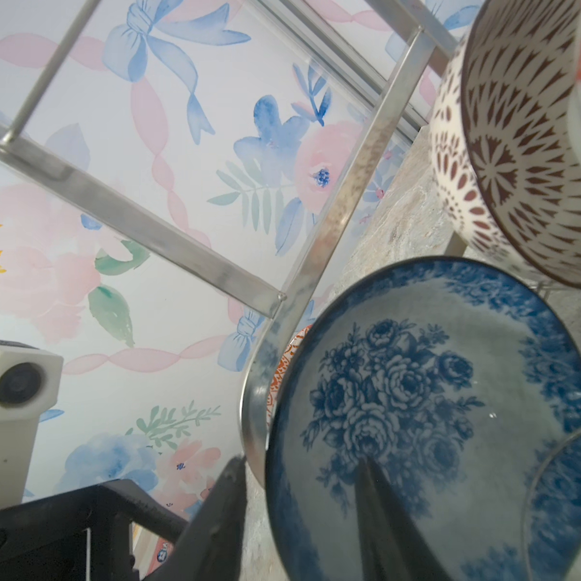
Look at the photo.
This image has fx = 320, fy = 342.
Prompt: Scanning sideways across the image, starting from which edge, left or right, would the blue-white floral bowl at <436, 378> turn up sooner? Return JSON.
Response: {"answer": "right"}

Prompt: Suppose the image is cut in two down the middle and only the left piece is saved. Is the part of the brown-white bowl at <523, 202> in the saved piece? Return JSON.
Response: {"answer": "no"}

